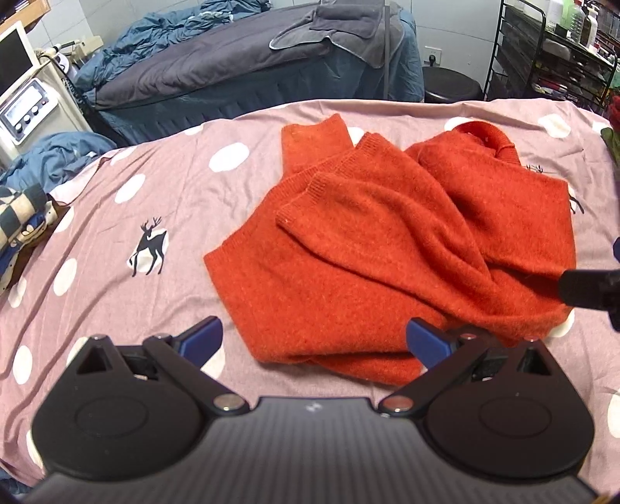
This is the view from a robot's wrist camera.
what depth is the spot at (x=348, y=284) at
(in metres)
About 0.243 metres

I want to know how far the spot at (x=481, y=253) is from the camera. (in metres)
About 0.235 metres

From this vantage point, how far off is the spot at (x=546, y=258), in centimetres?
About 21.9 centimetres

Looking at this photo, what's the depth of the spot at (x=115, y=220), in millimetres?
About 385 millimetres

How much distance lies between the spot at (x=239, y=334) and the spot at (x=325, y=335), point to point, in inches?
About 4.0 inches

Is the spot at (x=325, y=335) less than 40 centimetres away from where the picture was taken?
Yes

